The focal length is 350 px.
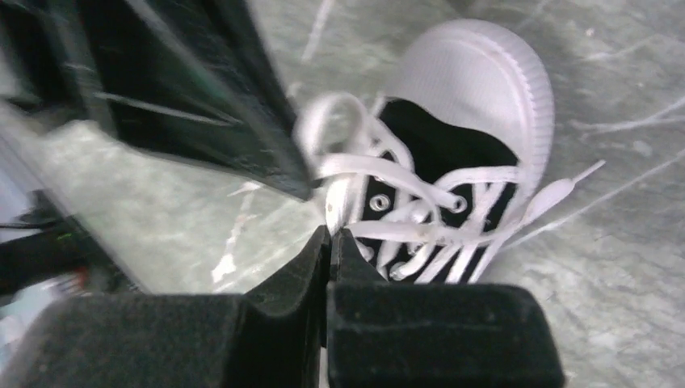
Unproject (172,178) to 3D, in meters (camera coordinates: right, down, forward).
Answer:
(-0.175, -0.014, 0.345)

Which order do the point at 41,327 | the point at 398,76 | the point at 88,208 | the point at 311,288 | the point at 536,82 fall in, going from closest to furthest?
1. the point at 41,327
2. the point at 311,288
3. the point at 536,82
4. the point at 398,76
5. the point at 88,208

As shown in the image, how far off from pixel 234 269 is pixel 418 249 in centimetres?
21.1

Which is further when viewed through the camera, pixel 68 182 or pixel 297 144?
pixel 68 182

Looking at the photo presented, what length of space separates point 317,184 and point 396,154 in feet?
0.21

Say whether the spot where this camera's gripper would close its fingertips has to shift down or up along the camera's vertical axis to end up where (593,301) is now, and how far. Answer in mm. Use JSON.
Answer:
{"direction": "down", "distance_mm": 42}

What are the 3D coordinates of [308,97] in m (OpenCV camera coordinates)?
(-0.029, -0.069, 0.253)

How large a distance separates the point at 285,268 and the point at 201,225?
270mm

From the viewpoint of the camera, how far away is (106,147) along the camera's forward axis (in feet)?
1.28

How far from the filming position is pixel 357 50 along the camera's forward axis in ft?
0.75

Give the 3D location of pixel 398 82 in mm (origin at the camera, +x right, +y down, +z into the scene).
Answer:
(25, -56, 179)

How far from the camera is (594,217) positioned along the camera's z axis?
0.605 ft

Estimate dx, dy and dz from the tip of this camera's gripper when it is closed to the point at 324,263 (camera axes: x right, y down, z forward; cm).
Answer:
(-0.2, 0.3, -4.4)

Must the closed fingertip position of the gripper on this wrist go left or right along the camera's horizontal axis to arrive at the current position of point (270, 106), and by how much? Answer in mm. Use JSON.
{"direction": "left", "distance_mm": 21}

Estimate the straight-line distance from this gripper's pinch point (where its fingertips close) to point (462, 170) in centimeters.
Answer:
7.1

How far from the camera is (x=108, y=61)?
0.11 m

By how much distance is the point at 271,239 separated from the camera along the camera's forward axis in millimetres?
298

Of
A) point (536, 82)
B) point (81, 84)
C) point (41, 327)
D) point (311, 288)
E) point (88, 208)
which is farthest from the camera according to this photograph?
point (88, 208)

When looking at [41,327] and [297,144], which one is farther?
[297,144]

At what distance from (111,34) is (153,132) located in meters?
0.04

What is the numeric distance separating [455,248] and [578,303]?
0.09 metres

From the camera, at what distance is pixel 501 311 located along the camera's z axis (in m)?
0.03

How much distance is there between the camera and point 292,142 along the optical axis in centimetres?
12.4

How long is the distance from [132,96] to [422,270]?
5.82 inches

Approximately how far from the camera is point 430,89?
0.564 ft

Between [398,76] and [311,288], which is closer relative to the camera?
[311,288]

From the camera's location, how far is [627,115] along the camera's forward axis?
169 mm
